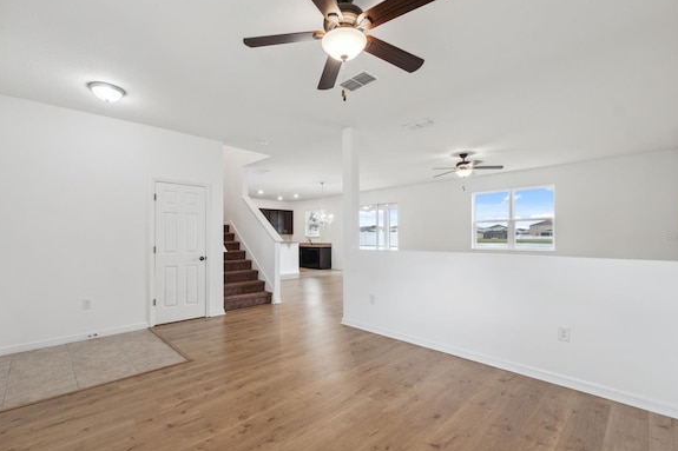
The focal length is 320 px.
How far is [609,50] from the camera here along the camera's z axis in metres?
2.78

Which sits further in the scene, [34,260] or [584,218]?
[584,218]

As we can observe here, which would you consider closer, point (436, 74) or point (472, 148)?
point (436, 74)

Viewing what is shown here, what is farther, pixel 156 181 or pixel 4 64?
pixel 156 181

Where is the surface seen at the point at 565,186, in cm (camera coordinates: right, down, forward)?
(475, -81, 693)

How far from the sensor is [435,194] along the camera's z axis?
30.0ft

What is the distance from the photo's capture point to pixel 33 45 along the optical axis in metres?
2.58

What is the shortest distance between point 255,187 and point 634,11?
883cm

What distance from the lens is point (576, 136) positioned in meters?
5.10

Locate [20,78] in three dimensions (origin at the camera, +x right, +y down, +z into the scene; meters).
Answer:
(-3.07, -1.42, 3.08)

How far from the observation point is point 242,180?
269 inches

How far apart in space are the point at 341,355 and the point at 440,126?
3.36 meters

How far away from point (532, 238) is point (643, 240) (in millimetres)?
1848

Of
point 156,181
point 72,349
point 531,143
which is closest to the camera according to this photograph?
point 72,349

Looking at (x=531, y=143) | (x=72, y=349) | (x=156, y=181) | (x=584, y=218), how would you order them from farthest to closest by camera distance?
1. (x=584, y=218)
2. (x=531, y=143)
3. (x=156, y=181)
4. (x=72, y=349)

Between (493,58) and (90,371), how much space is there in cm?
464

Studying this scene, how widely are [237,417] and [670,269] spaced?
10.9ft

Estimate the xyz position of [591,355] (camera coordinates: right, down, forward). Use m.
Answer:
(2.09, 1.08, 2.70)

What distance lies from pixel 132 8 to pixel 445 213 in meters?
8.10

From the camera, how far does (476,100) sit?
379 cm

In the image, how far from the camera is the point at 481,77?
3.20 metres

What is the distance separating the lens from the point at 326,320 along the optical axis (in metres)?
4.78

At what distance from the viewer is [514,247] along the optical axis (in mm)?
7745
